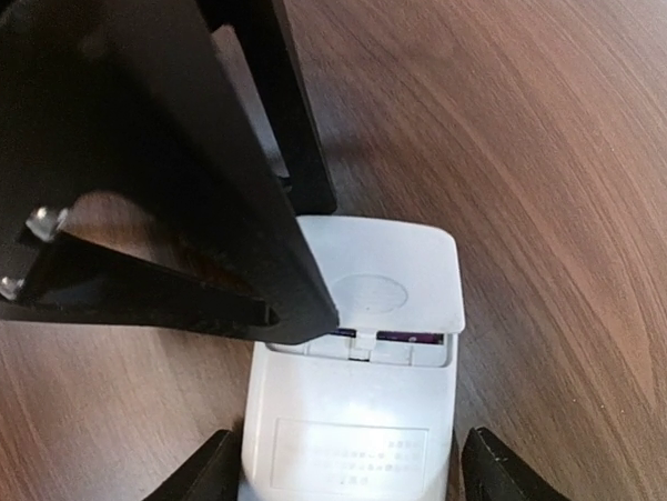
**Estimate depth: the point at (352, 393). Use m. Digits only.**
0.088

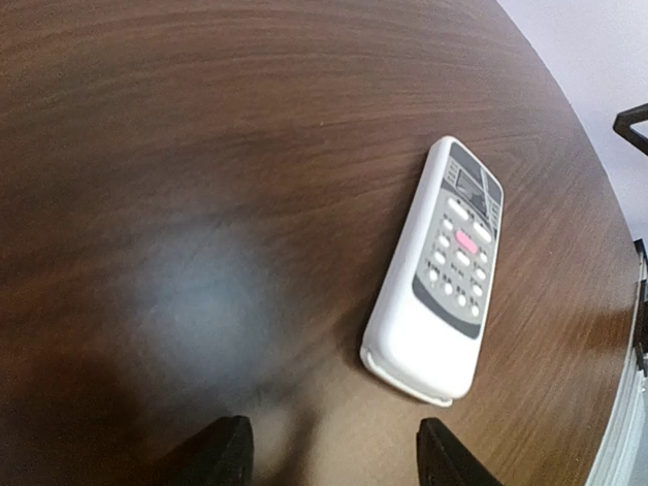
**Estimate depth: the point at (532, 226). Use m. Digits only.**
0.231

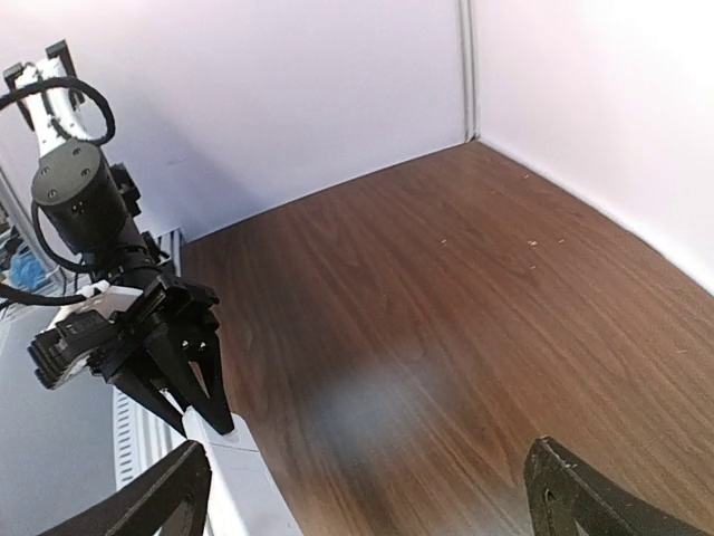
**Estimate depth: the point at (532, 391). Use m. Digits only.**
0.368

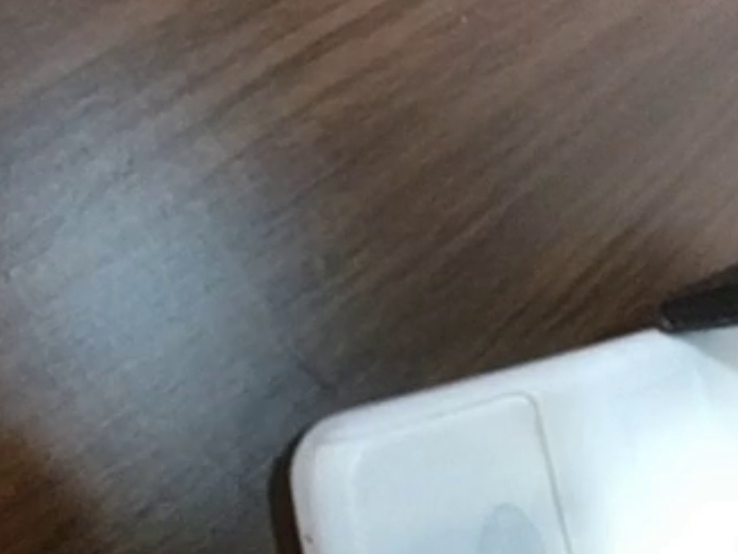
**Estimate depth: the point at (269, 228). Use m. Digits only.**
0.115

